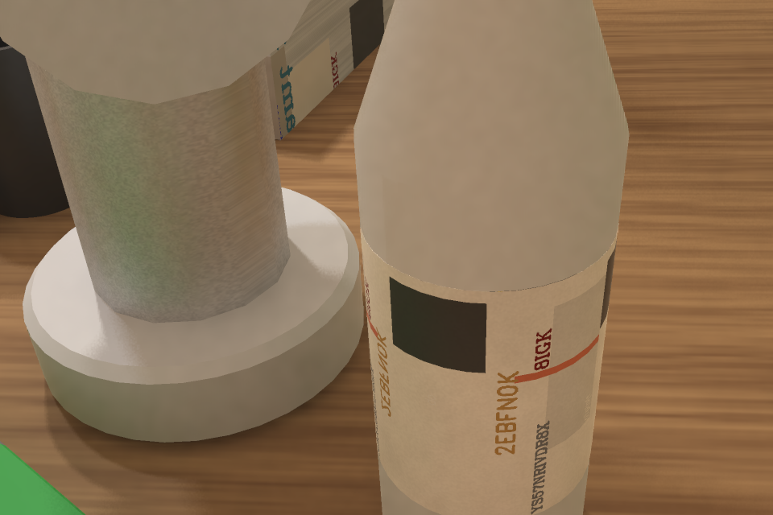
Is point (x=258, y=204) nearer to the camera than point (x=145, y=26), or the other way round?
Point (x=145, y=26).

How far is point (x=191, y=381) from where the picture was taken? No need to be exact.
0.29 m.

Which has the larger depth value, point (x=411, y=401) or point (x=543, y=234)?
Point (x=411, y=401).

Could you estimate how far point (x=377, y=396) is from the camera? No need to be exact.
0.23 m.

